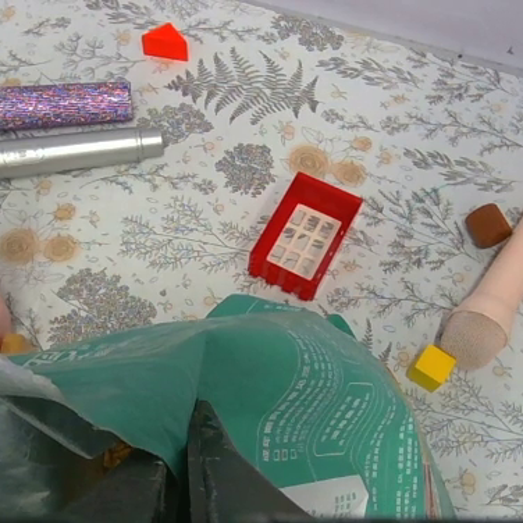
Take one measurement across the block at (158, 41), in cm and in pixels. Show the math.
Real size ≈ 4.7 cm
Endpoints: (142, 41), (187, 41)
Size in the image = 187 − 142 = 45 px
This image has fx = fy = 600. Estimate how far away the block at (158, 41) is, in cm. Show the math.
Distance = focal length × real size / size in the image = 600 × 4.7 / 45 = 62.7 cm
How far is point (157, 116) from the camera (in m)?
0.608
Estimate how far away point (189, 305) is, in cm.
53.1
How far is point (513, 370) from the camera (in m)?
0.500
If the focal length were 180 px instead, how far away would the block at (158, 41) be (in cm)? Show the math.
Distance = focal length × real size / size in the image = 180 × 4.7 / 45 = 18.8 cm
